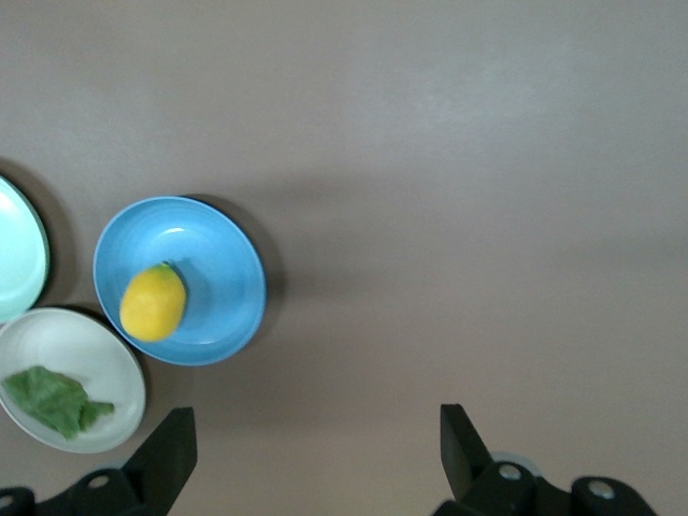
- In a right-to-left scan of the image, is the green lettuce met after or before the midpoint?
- After
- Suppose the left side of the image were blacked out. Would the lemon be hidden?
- Yes
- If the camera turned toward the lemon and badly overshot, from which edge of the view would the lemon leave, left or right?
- Right
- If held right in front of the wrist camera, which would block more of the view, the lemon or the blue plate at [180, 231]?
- The blue plate
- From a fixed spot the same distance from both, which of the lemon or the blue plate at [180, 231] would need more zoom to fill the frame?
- The lemon
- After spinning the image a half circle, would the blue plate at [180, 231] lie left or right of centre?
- Right
